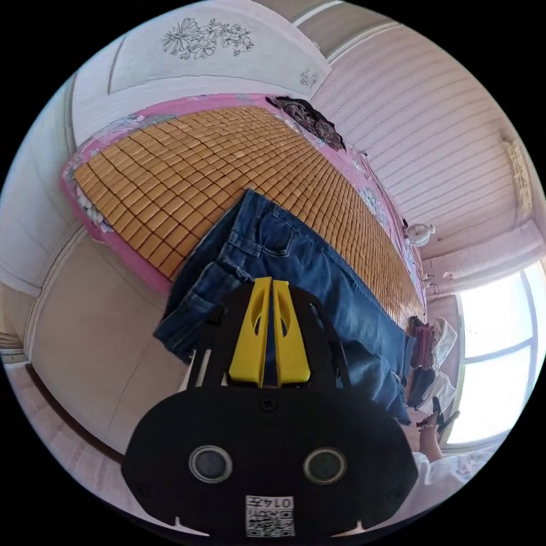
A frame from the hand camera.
| viewer distance to point (251, 183) | 318 mm |
| distance from camera to point (157, 193) | 207 mm |
| nearest pick (point (365, 244), point (241, 180)) | Point (241, 180) |
| point (157, 193) to point (241, 180) straight line | 175 mm |
| closer to viewer point (253, 159) vs point (410, 291) | Point (253, 159) |
